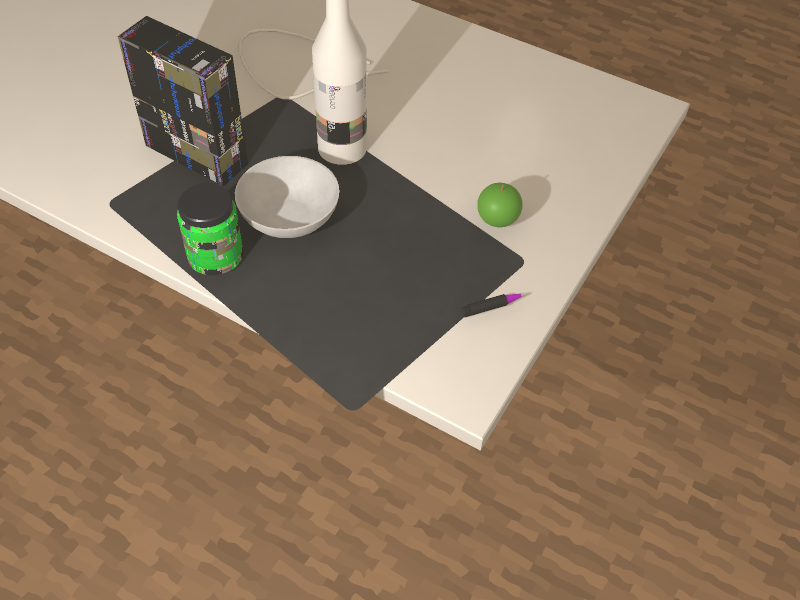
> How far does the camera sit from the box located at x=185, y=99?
Roughly 4.2 ft.
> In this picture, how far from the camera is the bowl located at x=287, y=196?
Its depth is about 4.5 ft.
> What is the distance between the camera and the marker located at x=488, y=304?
That's 4.1 ft.
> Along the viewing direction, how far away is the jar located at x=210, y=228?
Depth: 4.0 ft.
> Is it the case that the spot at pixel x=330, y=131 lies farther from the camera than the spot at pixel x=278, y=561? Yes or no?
no
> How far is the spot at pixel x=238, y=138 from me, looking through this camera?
It's 4.5 ft away.
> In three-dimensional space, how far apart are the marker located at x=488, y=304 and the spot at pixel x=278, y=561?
They're about 3.3 ft apart.
